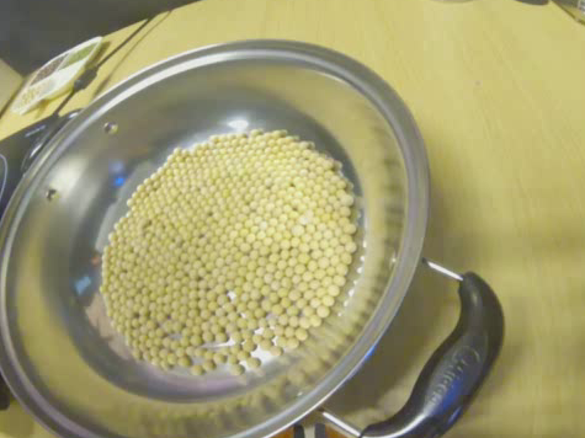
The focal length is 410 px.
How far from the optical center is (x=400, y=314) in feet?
0.669

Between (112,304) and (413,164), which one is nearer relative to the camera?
(413,164)

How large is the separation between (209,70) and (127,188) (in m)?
0.120

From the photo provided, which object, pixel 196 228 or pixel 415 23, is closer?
pixel 196 228

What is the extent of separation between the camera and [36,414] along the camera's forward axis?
0.153m

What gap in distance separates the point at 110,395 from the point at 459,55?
399mm

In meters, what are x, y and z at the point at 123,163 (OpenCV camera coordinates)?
(-0.133, -0.054, 0.293)

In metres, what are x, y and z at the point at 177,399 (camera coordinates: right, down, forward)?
(-0.065, 0.110, 0.190)

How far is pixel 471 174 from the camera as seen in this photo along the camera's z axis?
23.9 centimetres

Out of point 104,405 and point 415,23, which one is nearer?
point 104,405

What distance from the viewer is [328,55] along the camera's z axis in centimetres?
22.1

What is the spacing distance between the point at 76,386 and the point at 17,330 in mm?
62

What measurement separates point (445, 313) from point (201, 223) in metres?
0.166

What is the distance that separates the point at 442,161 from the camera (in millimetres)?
249

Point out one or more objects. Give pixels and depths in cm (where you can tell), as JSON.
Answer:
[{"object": "curved black handle", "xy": [441, 378]}, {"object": "shiny round steel pot", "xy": [208, 250], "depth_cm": 24.9}]

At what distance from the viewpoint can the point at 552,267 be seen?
0.192m

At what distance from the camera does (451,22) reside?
1.127 feet

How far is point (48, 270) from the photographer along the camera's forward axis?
24.9 centimetres
